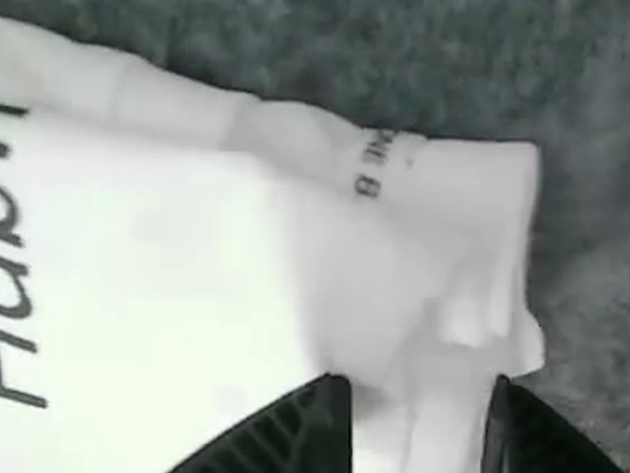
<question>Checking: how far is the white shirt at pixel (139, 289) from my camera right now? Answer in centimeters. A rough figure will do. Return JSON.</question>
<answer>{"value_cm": 13}</answer>
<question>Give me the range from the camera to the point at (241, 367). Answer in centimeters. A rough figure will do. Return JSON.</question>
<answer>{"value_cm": 13}</answer>
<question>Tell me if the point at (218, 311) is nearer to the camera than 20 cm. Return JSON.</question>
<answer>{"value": true}</answer>
